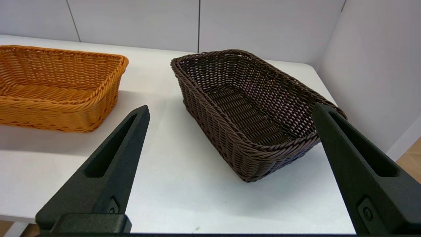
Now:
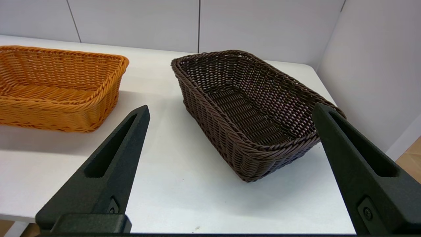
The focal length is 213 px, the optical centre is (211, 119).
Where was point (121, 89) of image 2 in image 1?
[120, 88]
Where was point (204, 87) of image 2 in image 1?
[204, 87]
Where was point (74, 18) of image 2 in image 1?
[74, 18]
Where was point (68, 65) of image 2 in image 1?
[67, 64]
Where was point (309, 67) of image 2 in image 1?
[309, 67]
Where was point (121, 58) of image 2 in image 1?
[120, 58]
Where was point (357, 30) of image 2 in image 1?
[357, 30]
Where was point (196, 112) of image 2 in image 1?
[196, 112]
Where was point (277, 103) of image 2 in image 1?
[277, 103]
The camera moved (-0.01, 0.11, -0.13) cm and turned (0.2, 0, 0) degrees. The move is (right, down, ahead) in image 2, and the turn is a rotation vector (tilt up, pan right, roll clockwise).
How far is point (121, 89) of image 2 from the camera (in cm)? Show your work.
In image 1: (120, 88)
Lens distortion: small
Without the rotation = (120, 88) rotated by (-0.2, 0, 0) degrees = (120, 89)
Disparity in x = 120 - 121 = -1 px, too small to triangulate
Estimated depth ≈ 50.0 cm
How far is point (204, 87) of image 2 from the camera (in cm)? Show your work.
In image 1: (204, 87)
Lens distortion: small
Without the rotation = (204, 87) rotated by (-0.2, 0, 0) degrees = (204, 88)
Disparity in y = 88 - 87 = 1 px, too small to triangulate
Estimated depth ≈ 48.4 cm
